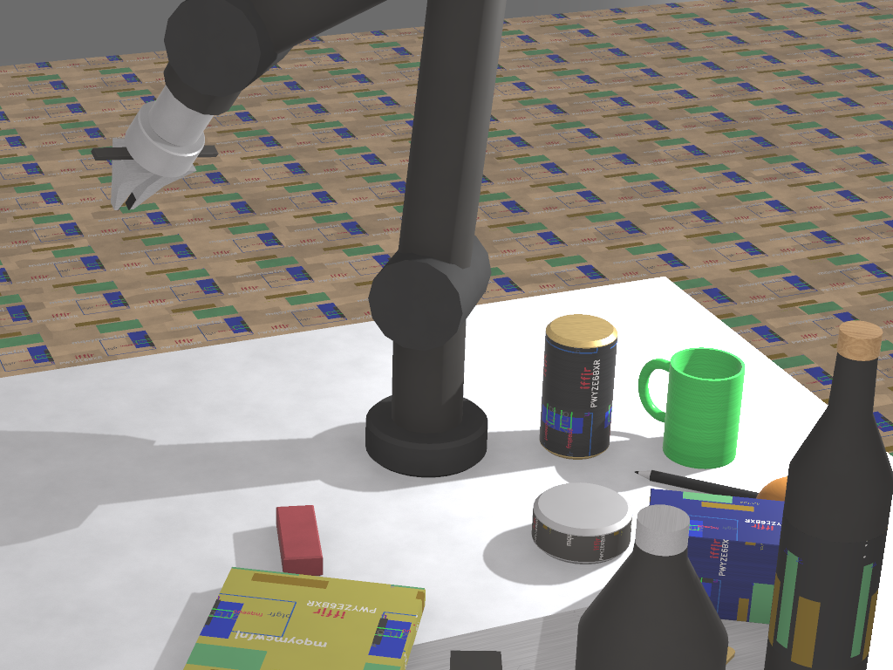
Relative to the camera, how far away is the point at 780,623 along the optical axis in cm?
143.8

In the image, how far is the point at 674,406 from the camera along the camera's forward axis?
177.3 cm

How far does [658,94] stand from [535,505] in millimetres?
4106

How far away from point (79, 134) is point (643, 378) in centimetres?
360.6

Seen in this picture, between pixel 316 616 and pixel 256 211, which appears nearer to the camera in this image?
pixel 316 616

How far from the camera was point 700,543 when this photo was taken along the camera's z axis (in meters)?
1.529

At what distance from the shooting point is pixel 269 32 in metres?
1.604

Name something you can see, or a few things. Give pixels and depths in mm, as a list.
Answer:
- block (299,540): 1613 mm
- mug (698,406): 1755 mm

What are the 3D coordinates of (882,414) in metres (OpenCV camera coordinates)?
(0.873, 0.160, 3.859)

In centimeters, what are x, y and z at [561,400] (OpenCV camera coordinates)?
(10.5, 6.0, 176.5)

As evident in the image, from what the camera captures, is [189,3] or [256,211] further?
[256,211]

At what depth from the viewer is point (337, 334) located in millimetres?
2016

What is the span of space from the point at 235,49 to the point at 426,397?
36.2 cm

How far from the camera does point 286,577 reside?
1.569 m

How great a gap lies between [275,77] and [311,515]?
4.141 meters

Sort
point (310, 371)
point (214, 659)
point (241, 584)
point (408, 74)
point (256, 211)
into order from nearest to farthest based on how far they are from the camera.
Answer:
point (214, 659) → point (241, 584) → point (310, 371) → point (256, 211) → point (408, 74)

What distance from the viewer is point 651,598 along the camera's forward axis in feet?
3.590

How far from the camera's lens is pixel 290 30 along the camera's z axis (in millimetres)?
1603
